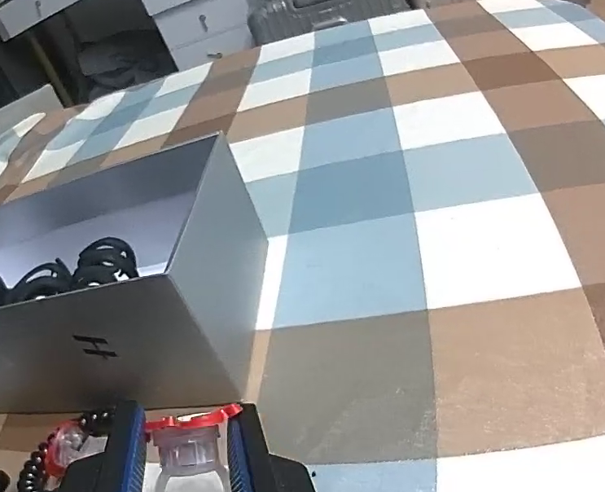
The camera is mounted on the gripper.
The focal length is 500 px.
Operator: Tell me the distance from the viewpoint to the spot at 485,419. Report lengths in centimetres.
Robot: Estimated at 14.5 centimetres.
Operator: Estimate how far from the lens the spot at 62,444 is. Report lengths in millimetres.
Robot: About 156 millimetres.
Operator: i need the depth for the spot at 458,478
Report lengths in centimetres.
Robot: It's 13.3 centimetres away.
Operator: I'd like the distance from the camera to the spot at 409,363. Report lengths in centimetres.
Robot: Somewhere near 17.1 centimetres.
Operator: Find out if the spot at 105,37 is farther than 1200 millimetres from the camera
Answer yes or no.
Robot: yes
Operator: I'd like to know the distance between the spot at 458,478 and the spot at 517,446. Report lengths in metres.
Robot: Around 0.021 metres.
